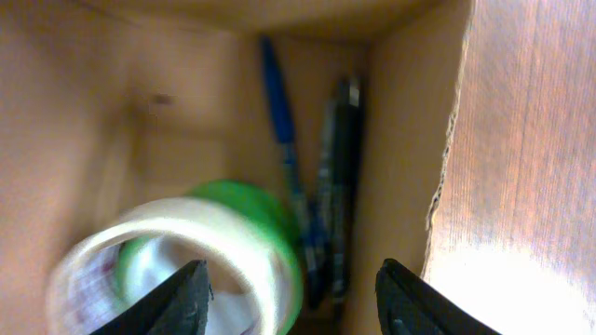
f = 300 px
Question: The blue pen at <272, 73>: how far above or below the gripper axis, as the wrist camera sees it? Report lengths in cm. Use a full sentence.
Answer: For the arm to point straight at the blue pen at <272, 73>, its up/down shift in the gripper's own frame is 4.6 cm up.

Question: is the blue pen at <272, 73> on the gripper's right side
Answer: No

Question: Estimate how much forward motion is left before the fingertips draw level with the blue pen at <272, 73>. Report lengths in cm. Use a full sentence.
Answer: Counting only the direction the gripper points, the blue pen at <272, 73> is ahead of the jaw tips by 10.5 cm.

